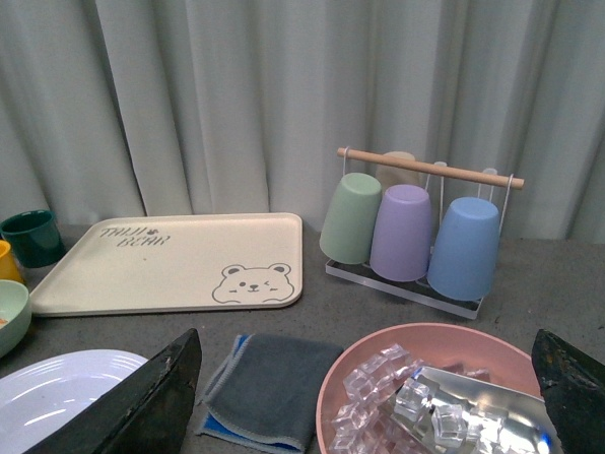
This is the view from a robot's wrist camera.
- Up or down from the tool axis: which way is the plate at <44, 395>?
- down
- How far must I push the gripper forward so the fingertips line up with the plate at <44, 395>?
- 7.9 in
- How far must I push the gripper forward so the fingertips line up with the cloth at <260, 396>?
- 8.1 in
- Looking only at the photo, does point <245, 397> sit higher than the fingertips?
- no
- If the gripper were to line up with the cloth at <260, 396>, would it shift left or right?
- left
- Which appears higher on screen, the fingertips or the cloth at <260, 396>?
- the fingertips
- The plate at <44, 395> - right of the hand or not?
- no
